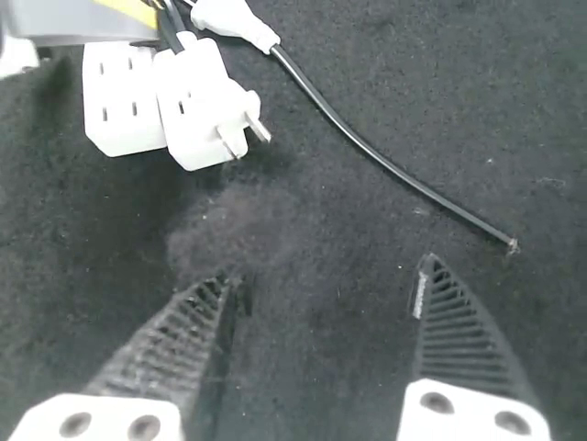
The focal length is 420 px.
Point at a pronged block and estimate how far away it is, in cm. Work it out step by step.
Position in the image: (206, 105)
Edges: (189, 35), (224, 162)
Size in pixels = sqrt((224 - 189)^2 + (162 - 35)^2) = 132 px
True size ≈ 5.6 cm
Depth = focal length * true size / size in pixels = 420 * 5.6 / 132 = 17.8 cm
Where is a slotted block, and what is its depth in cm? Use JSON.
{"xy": [115, 102], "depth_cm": 16.8}
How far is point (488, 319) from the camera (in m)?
0.101
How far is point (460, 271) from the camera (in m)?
0.164
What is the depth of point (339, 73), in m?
0.184
